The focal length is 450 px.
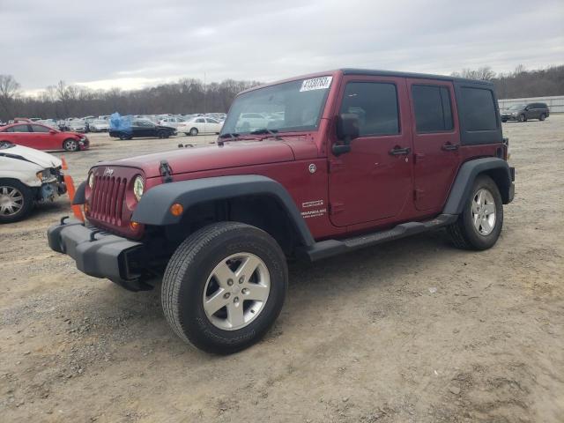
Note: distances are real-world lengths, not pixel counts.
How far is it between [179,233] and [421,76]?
2990 millimetres

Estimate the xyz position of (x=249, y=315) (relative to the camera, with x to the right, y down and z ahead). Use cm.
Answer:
(-23, 73, 316)

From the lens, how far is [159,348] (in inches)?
127

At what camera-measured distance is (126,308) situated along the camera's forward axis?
394 cm

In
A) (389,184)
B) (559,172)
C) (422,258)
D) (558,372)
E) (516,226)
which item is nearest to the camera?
(558,372)

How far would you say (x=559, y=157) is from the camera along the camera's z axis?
12922mm

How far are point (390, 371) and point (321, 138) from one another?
1858 millimetres

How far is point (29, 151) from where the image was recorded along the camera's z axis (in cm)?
858

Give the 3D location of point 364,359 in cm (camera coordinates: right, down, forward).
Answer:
(54, 98, 295)

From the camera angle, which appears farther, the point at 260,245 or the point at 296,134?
the point at 296,134

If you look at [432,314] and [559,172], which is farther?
[559,172]

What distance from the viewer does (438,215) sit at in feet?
15.8

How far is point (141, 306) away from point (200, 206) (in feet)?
4.18

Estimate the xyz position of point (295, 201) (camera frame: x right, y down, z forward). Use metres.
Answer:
(0.11, -0.08, 3.53)

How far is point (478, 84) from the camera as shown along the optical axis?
5.33 metres

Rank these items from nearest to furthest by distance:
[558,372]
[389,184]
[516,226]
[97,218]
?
[558,372] → [97,218] → [389,184] → [516,226]

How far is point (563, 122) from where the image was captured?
31.4 meters

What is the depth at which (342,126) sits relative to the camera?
141 inches

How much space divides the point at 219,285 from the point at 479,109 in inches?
156

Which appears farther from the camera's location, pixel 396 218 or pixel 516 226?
pixel 516 226

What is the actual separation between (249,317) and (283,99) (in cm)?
207

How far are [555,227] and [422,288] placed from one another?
2898 mm

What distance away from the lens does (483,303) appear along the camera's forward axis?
3.71 metres
